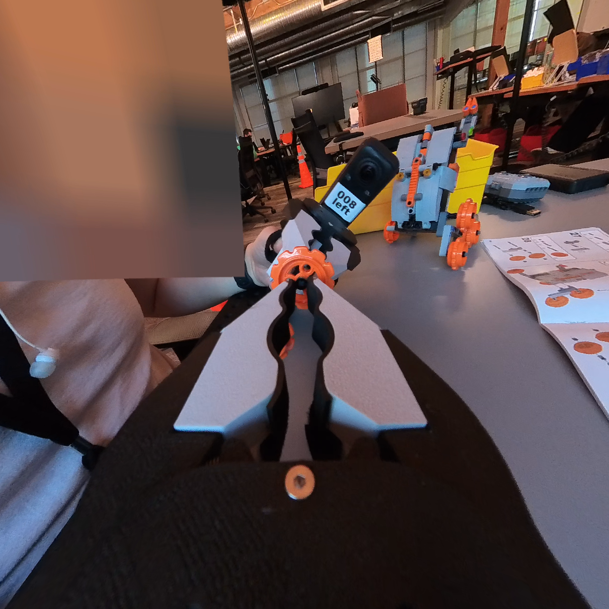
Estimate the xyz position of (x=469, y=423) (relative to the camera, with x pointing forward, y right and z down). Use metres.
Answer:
(0.065, 0.042, 0.030)

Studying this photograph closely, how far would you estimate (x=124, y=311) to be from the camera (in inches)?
9.96

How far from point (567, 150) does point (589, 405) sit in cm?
371.5

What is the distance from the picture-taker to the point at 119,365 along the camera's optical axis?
0.239m

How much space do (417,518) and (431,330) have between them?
0.232 meters

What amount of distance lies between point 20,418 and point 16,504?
5.7cm

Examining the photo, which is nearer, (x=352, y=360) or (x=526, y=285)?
(x=352, y=360)

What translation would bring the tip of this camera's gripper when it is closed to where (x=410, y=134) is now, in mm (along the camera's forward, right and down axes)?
(1237, 581, -915)

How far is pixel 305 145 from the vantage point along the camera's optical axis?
2000mm

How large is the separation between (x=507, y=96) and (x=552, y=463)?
14.282 ft

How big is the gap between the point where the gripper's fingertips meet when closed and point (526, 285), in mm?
240

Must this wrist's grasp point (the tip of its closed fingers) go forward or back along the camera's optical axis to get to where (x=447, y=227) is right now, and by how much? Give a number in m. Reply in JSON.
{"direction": "forward", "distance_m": 0.165}

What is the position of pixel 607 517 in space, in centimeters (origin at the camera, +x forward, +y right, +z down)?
(12.5, 14.8, 10.4)

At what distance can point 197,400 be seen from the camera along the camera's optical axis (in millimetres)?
71

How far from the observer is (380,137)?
4.532 feet

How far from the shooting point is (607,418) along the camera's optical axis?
15.8 centimetres

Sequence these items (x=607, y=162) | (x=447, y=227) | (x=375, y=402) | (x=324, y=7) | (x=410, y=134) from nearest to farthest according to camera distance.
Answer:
1. (x=375, y=402)
2. (x=447, y=227)
3. (x=607, y=162)
4. (x=410, y=134)
5. (x=324, y=7)

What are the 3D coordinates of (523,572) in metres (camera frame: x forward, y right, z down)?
(0.040, 0.034, 0.042)

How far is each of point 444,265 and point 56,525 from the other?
17.39 inches

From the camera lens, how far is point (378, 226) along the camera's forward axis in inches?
19.06

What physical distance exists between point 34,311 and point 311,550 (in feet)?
0.804

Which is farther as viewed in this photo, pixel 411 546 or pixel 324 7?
pixel 324 7

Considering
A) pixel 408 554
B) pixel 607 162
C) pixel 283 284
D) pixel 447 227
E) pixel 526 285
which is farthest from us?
pixel 607 162

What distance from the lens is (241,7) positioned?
2030mm

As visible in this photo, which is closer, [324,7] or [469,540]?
[469,540]

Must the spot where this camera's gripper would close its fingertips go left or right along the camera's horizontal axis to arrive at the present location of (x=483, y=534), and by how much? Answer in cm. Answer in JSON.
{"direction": "right", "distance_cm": 3.2}

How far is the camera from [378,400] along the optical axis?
0.232ft
